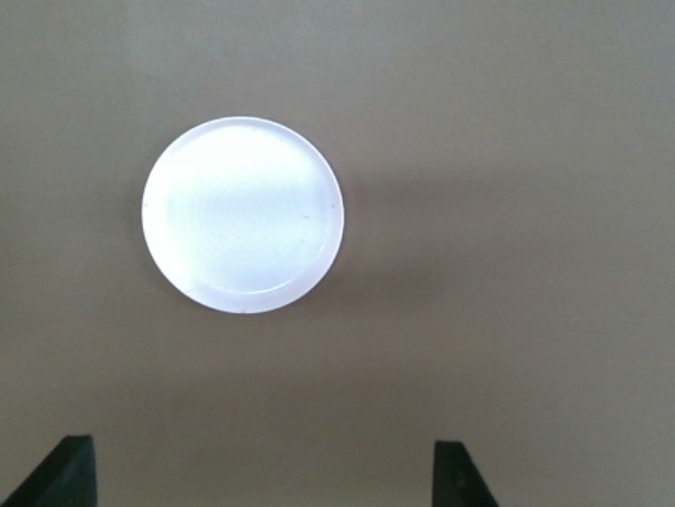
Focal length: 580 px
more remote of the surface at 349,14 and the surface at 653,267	The surface at 653,267.
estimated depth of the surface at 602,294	59.3 cm.
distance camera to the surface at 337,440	61.8 cm.
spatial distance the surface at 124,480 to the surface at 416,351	34.5 cm.
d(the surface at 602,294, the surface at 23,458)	62.9 cm.
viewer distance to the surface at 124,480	61.5 cm.
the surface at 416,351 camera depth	59.5 cm.
